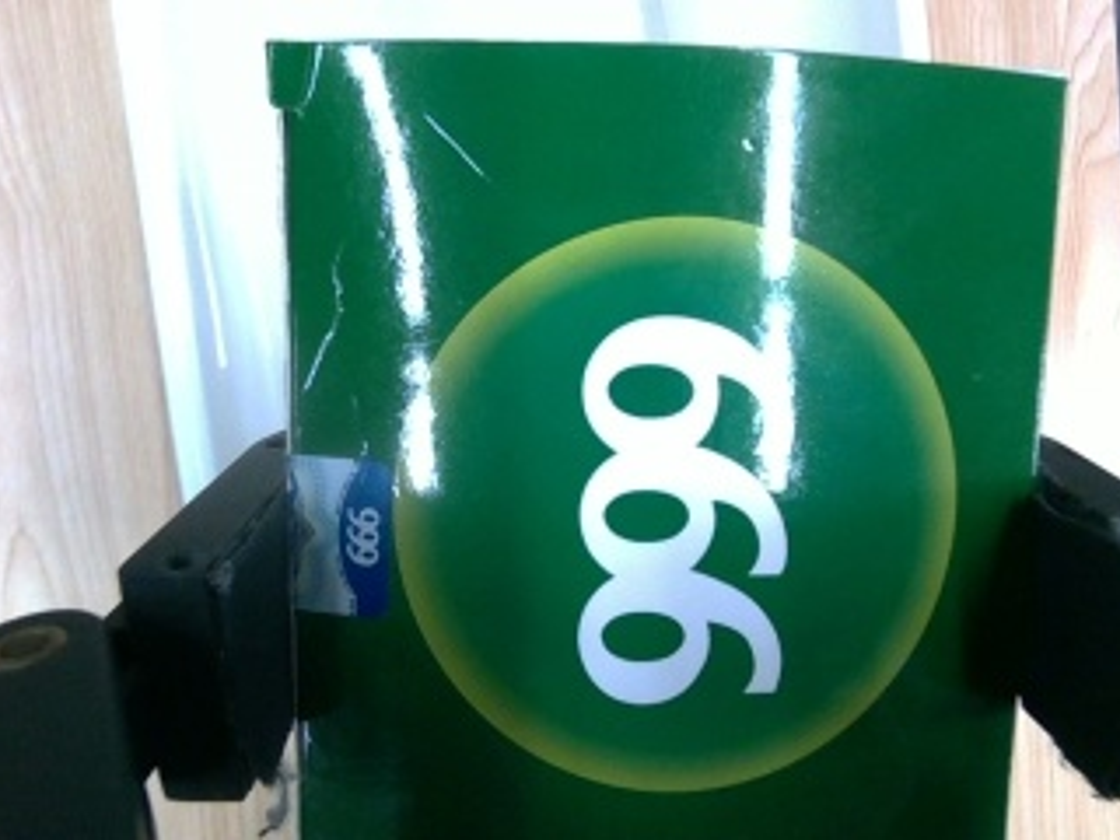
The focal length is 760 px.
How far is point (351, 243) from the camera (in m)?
0.063
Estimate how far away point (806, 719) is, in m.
0.068
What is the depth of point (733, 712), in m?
0.068
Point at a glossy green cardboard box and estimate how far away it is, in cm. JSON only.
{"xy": [670, 260], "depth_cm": 6.3}
